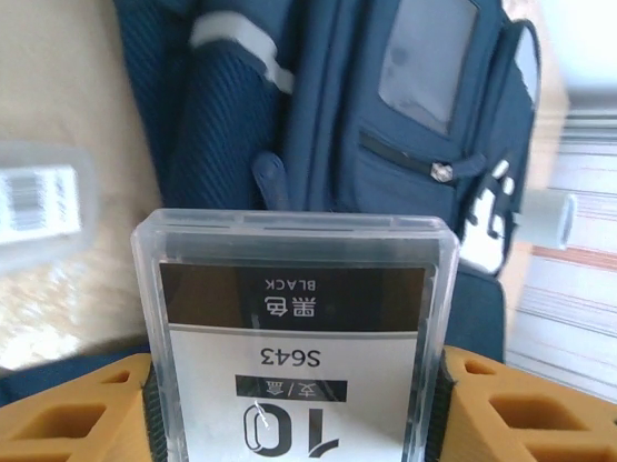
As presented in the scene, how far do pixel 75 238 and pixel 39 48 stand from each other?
0.07 m

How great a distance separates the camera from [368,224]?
0.237 ft

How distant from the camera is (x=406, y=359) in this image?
0.08 metres

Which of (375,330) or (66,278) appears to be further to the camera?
(66,278)

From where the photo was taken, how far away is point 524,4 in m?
0.54

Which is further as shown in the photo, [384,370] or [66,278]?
[66,278]

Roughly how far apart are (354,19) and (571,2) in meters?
0.62

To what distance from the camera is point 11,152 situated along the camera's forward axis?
0.498 ft

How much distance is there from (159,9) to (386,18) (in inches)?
3.98

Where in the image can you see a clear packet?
(292, 329)

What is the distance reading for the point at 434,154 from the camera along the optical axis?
0.25m

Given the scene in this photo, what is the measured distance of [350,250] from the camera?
7.0 cm

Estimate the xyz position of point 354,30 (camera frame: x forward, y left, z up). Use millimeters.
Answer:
(190, -20, 88)

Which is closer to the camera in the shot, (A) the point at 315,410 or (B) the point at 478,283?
(A) the point at 315,410

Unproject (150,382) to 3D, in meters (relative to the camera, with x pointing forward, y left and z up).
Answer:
(0.082, 0.030, -0.029)

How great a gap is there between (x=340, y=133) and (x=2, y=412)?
0.15 m

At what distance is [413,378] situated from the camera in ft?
0.26

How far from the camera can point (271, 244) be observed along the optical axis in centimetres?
7.0
